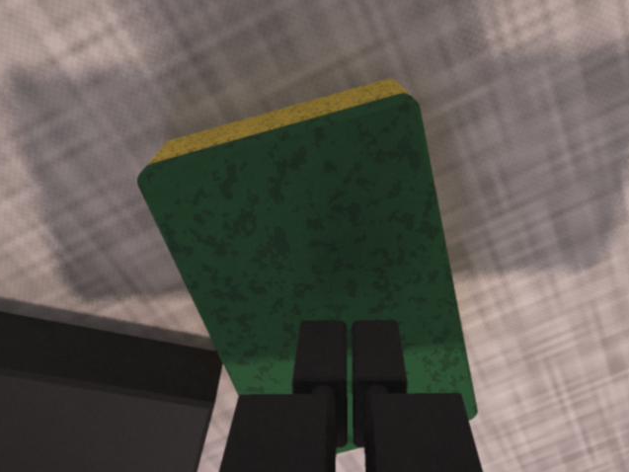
1. Work out how far the sponge located at (313,236) is from the camera's viewpoint. A rough figure will do.
The camera is separated from the sponge located at (313,236) by 11cm.
2. How far does pixel (467,223) lie from the point of view of this shot? A rough figure will do.
Looking through the camera, pixel (467,223) is about 14cm away.
3. Which is the more faraway one, pixel (334,215) or pixel (154,440)?
Of pixel (334,215) and pixel (154,440), the camera is farther from pixel (154,440).
